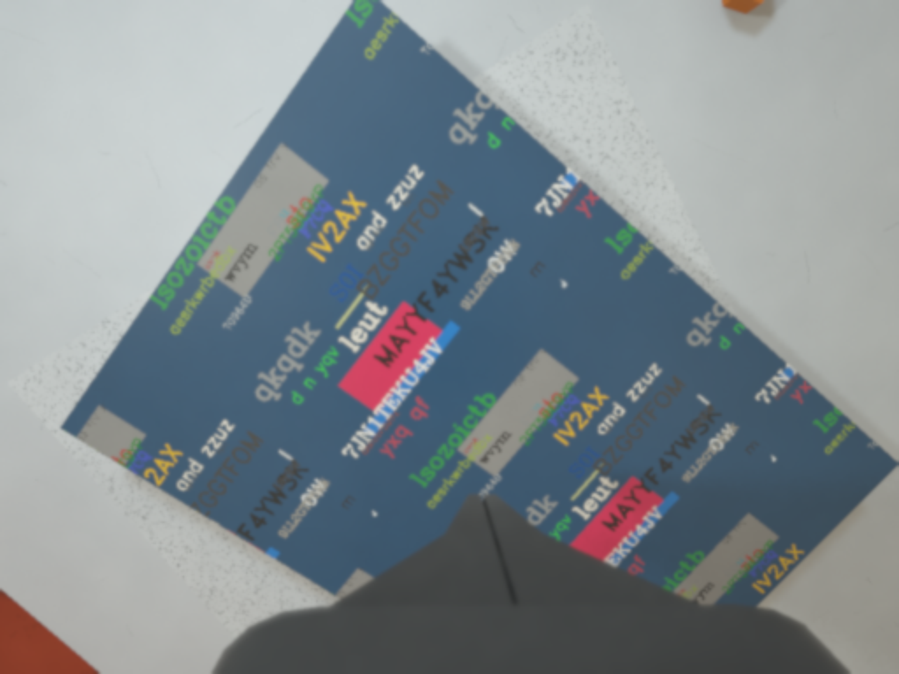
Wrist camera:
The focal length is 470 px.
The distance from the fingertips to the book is 5.6 cm.
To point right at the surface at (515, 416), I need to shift 1.6 cm to the right and 0.2 cm up.
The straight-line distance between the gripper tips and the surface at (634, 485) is 8.5 cm.
